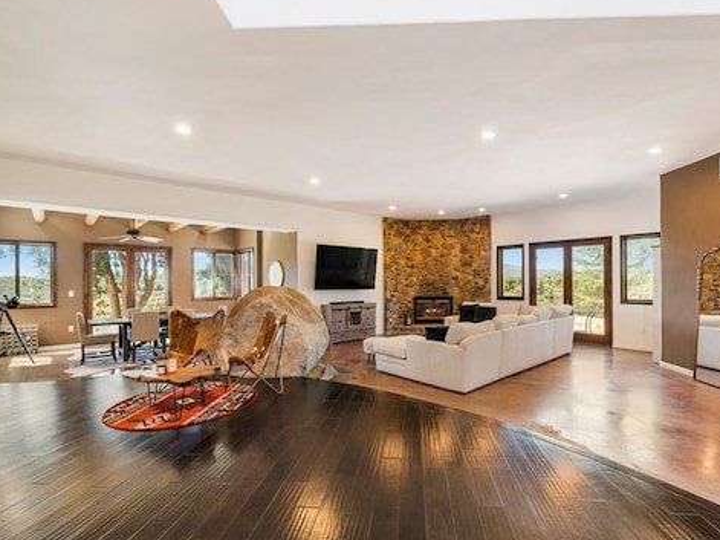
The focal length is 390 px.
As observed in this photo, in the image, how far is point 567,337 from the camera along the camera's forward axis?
7175mm

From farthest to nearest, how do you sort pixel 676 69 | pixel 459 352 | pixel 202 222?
pixel 202 222 > pixel 459 352 > pixel 676 69

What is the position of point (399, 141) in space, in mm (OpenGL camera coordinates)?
(475, 1480, -4569)

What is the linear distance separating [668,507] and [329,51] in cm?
353

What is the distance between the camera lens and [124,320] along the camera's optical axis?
7.26 m

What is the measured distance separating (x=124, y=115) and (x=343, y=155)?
2377 mm

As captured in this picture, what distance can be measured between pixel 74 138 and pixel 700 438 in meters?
6.99

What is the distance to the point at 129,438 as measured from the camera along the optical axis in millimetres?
3337

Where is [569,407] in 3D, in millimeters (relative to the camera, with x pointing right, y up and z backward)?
(2346, -1539, -4250)

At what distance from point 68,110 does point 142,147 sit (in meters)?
1.04

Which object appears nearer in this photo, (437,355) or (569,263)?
(437,355)

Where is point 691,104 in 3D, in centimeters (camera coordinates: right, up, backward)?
(308, 152, -354)

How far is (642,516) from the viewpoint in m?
2.10

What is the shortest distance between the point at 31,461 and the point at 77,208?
4.25 m

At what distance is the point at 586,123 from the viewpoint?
3928 millimetres

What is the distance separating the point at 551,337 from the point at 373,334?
4256mm

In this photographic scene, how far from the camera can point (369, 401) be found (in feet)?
14.1

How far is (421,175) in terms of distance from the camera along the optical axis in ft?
19.8

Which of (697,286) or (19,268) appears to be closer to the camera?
(697,286)

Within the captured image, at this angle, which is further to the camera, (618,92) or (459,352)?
(459,352)

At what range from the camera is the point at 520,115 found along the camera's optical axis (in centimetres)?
374

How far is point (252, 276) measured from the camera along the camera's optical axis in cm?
1109

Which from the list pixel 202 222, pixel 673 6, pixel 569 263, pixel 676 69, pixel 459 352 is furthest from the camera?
pixel 569 263
